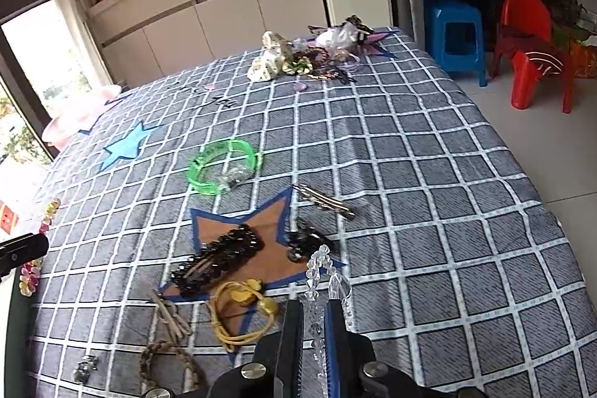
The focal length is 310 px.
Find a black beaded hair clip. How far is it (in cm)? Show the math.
Location: (227, 253)
Edges: (176, 286), (255, 233)
Apparent size = sqrt((255 - 176)^2 + (286 - 233)^2) = 95 px
Physical size ≈ 7.9 cm
Distance = focal length * physical size / apparent size = 310 * 7.9 / 95 = 25.8 cm
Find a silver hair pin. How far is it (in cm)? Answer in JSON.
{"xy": [325, 203], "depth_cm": 26.0}
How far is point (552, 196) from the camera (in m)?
0.86
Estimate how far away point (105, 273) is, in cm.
26.7
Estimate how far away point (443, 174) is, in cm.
26.9
